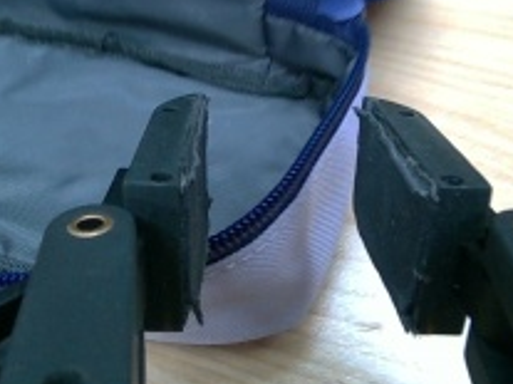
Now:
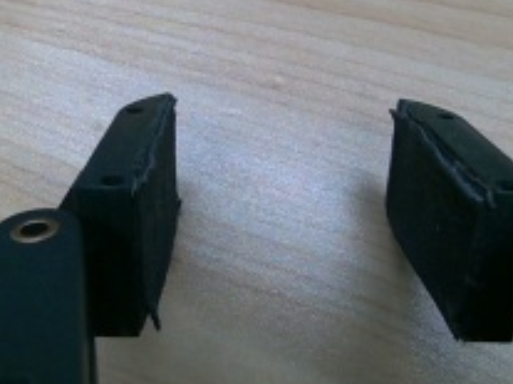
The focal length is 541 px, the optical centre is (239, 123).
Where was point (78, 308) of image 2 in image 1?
on the gripper
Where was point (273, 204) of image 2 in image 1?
out of view
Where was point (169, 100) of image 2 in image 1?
on the gripper
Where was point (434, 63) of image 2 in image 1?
out of view
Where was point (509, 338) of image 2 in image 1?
on the gripper
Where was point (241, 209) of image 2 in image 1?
out of view
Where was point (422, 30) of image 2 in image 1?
out of view
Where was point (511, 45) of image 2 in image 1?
out of view
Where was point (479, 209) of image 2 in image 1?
on the gripper
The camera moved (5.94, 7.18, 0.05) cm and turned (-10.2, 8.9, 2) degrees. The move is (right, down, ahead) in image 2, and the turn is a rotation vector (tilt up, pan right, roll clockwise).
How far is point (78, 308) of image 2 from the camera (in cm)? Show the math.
In image 1: it moves with the camera, so can't triangulate
Estimated depth ≈ 5.3 cm
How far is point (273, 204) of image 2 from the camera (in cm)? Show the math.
In image 1: out of view, so can't triangulate
Estimated depth ≈ 11.0 cm
